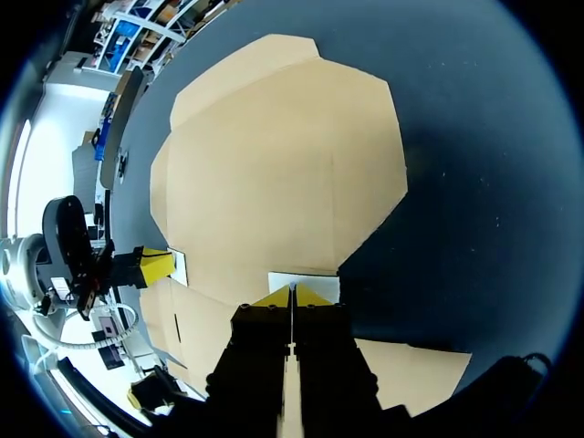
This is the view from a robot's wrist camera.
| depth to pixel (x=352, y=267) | 4 inches |
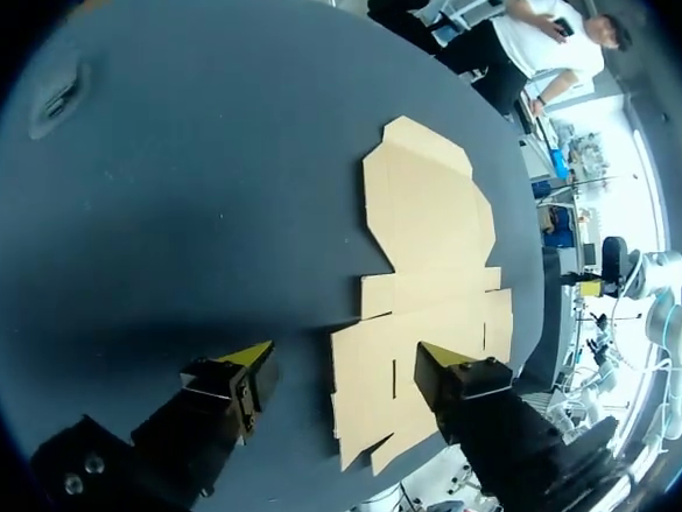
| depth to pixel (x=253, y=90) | 7 inches |
